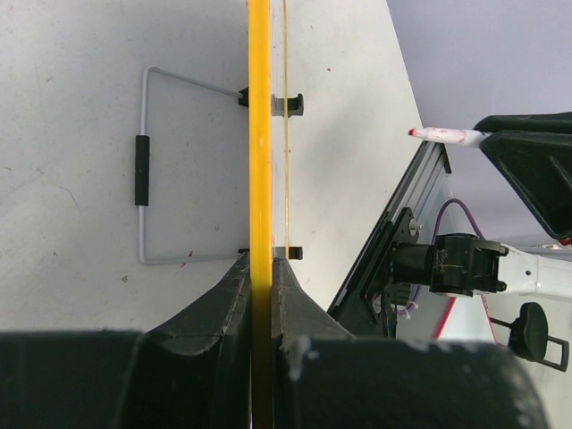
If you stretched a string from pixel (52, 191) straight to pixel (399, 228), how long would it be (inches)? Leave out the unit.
19.6
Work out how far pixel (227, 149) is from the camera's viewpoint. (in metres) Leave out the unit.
0.358
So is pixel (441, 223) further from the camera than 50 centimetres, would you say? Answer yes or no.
Yes
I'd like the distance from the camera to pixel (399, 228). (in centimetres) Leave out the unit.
61.5
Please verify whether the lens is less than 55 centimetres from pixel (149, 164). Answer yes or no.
Yes
